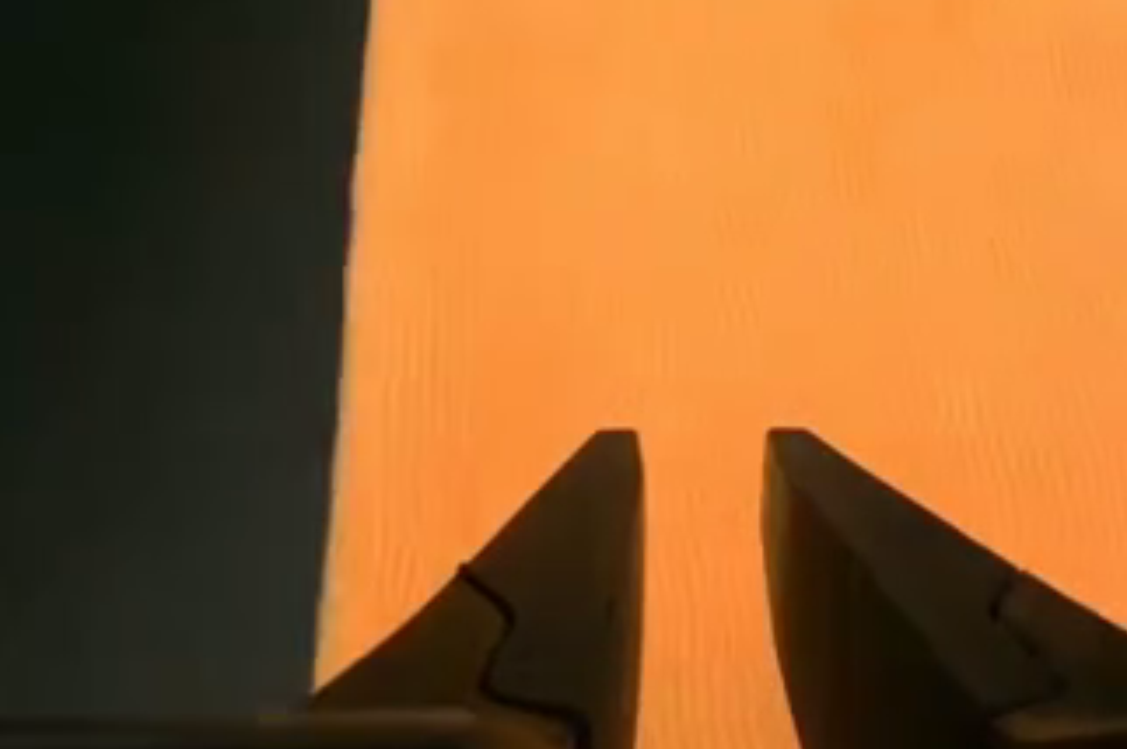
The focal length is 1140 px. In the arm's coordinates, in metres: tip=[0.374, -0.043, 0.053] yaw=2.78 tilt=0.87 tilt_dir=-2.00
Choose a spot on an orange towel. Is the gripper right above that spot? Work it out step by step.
Orange towel: at (799, 176)
Going straight down, the gripper lands at: (648, 627)
Gap right in the image ≈ 0.026 m
Gap up in the image ≈ 0.073 m
Image right, in the arm's axes = (cos(yaw), sin(yaw)) = (cos(2.78), sin(2.78)) = (-0.935, 0.354)
Image up, in the arm's axes = (-sin(yaw), cos(yaw)) = (-0.354, -0.935)
Move = gap right × image right + gap up × image up = 0.026 × (-0.935, 0.354) + 0.073 × (-0.354, -0.935) = (-0.050, -0.059) m
Target = tip + move = (0.374, -0.043) + (-0.050, -0.059) = (0.324, -0.102) m
Length of the move = √((-0.050)² + (-0.059)²) = 0.077 m
Lined up (within 0.02 m)? 0.077 ≥ 0.02, so no
